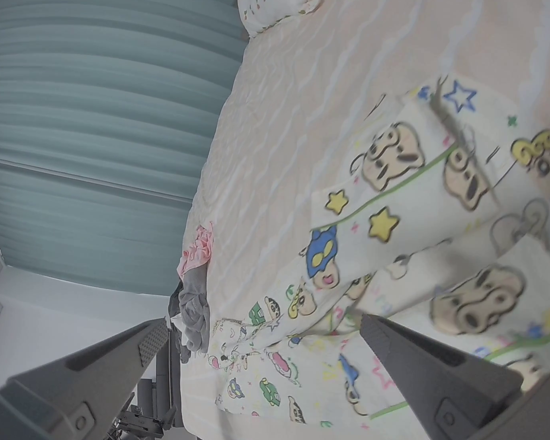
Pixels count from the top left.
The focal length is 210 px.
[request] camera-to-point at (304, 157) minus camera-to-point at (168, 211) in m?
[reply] about -1.437 metres
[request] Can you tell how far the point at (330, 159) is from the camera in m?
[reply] about 0.239 metres
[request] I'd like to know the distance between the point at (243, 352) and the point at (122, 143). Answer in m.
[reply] about 1.652 metres
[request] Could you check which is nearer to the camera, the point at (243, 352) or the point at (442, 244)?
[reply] the point at (442, 244)
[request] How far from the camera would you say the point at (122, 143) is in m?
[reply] about 1.247 metres
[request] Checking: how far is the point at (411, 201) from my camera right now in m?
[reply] about 0.116 metres
